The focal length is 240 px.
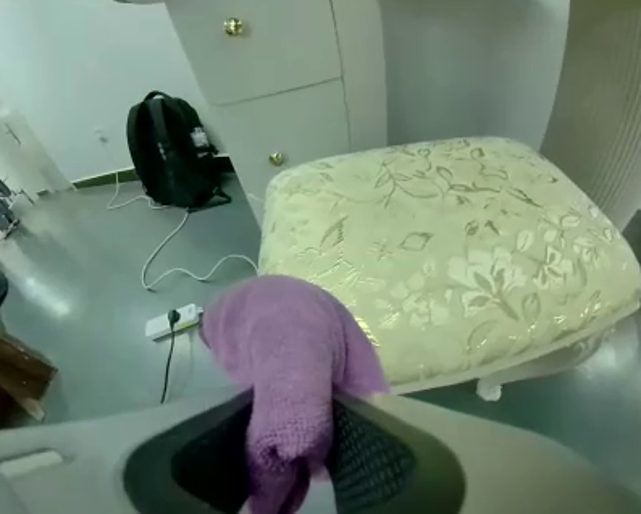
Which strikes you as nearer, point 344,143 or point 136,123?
point 344,143

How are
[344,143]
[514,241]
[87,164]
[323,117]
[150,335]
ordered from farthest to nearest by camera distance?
[87,164]
[150,335]
[344,143]
[323,117]
[514,241]

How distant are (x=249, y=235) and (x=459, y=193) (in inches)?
29.98

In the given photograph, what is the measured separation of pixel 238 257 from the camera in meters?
0.792

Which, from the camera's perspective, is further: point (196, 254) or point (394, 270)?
point (196, 254)

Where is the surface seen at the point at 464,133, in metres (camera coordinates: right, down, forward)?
(0.499, -0.422, 0.739)

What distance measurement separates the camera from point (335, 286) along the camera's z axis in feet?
0.513

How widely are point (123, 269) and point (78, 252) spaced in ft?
1.842

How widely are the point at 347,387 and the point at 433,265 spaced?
0.317 feet

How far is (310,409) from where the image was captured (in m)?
0.084

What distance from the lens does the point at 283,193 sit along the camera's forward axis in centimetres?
23.9

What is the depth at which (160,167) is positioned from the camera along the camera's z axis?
0.921 metres

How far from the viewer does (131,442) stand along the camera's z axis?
4.3cm

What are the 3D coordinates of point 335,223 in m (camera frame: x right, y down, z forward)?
(0.012, -0.026, 0.192)

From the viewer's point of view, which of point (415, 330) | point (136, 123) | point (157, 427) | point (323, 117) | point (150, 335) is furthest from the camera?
point (136, 123)

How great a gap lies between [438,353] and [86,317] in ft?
3.806

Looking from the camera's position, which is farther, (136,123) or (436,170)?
(136,123)

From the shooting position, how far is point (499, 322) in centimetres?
12.6

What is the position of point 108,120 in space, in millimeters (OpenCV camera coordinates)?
(-1275, -865, 1065)

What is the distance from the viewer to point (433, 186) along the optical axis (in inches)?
8.03

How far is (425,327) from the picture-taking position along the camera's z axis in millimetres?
132

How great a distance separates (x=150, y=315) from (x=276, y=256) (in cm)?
73.9

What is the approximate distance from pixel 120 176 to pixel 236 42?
1.800m
